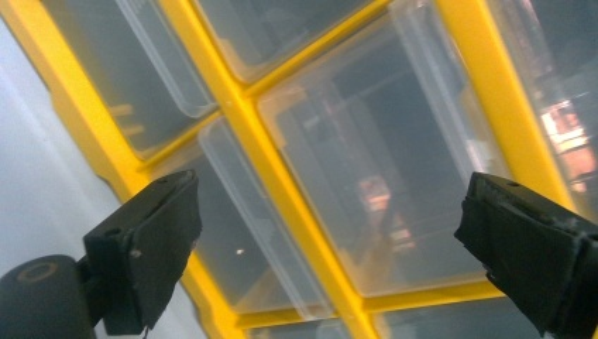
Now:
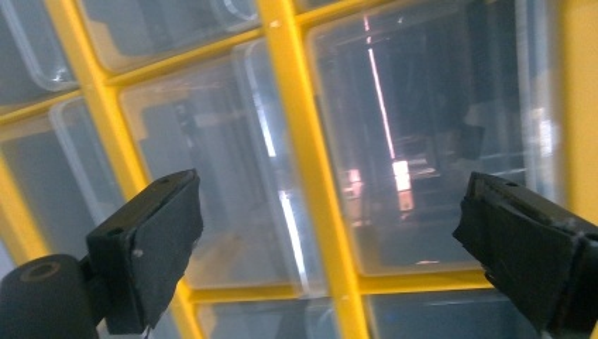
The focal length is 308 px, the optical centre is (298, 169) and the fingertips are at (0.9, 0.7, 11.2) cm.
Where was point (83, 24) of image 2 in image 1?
[214, 43]
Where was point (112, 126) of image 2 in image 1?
[255, 138]
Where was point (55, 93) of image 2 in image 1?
[198, 119]
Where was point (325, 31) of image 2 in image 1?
out of view
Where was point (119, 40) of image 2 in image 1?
[241, 52]
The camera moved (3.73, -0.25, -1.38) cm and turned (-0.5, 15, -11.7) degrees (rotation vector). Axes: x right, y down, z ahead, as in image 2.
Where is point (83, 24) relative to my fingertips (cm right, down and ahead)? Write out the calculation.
Match in image 1: (214, 43)
Lens distortion: small
Corrected for the turn = (214, 43) rotated by (0.5, -15, 11.7) degrees = (151, 2)
Parallax in x = 151 - 83 = 68 px
Pixels from centre = 151 - 298 = -147 px
Depth = (focal length × move right - pixels from centre × move ahead) / parallax = (308 × 3.73 - (-147) × (-1.38)) / 68 = (1148.84 - 202.86) / 68 = 945.98 / 68 = 13.9 cm
Right of the camera = (x - centre x) × depth / focal length = (83 - 298) × 13.9 / 308 = -9.7 cm
Down from the camera = (y - centre y) × depth / focal length = (24 - 169) × 13.9 / 308 = -6.5 cm
Offset = (right, down, depth) - fingertips = (-9.7, -6.5, 13.9) - (0.9, 0.7, 11.2) = (-10.6, -7.2, 2.7) cm
Would the fingertips close on that exact spot? no
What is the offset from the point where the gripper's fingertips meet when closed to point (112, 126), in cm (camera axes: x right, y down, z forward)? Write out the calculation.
Match in image 1: (255, 138)
Lens distortion: small
Corrected for the turn = (255, 138) rotated by (0.5, -15, 11.7) degrees = (176, 116)
Parallax in x = 176 - 112 = 64 px
Pixels from centre = 176 - 298 = -122 px
Depth = (focal length × move right - pixels from centre × move ahead) / parallax = (308 × 3.73 - (-122) × (-1.38)) / 64 = (1148.84 - 168.36) / 64 = 980.48 / 64 = 15.3 cm
Right of the camera ≈ -9.4 cm
Down from the camera ≈ -2.1 cm
Offset = (right, down, depth) - fingertips = (-9.4, -2.1, 15.3) - (0.9, 0.7, 11.2) = (-10.3, -2.8, 4.1) cm
Would the fingertips close on that exact spot? no
